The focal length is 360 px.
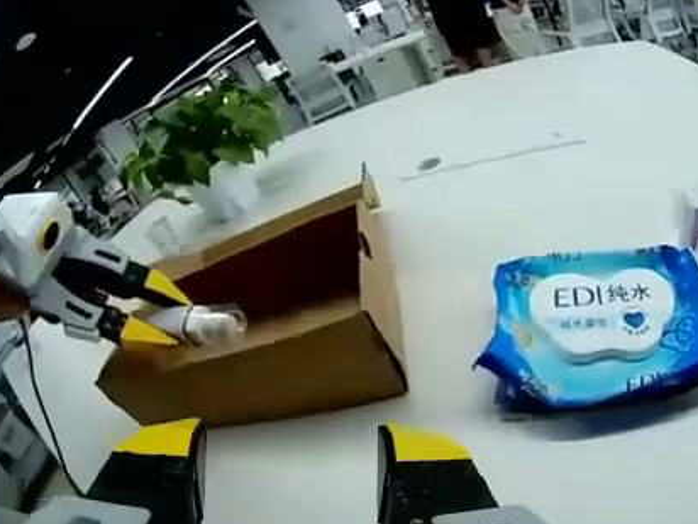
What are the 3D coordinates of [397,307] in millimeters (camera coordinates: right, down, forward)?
(44, 41, 322)

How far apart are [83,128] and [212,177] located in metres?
5.14

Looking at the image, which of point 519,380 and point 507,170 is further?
point 507,170

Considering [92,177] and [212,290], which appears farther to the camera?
[92,177]

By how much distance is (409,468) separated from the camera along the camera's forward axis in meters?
0.08

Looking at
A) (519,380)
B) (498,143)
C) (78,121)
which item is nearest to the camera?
(519,380)

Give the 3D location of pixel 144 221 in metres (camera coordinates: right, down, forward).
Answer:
(-0.889, -0.180, 1.382)

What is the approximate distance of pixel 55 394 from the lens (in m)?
0.48

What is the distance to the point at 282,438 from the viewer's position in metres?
0.27

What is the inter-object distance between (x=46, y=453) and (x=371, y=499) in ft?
7.10

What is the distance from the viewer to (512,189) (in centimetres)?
39.8

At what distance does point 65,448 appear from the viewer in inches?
13.56

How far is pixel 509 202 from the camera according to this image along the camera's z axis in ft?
1.25

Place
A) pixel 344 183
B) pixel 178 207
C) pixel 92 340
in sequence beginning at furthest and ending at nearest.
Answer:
1. pixel 178 207
2. pixel 344 183
3. pixel 92 340

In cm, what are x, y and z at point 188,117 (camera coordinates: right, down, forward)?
(-31.1, -29.1, 62.1)

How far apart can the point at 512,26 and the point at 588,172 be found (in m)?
2.54

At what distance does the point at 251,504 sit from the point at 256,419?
0.08m

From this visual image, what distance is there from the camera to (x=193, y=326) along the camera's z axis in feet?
0.84

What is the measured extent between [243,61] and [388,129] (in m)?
5.29

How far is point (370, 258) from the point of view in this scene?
277 mm

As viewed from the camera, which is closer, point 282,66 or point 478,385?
point 478,385

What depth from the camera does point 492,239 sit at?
0.35 m

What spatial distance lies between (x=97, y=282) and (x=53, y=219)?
0.252 feet
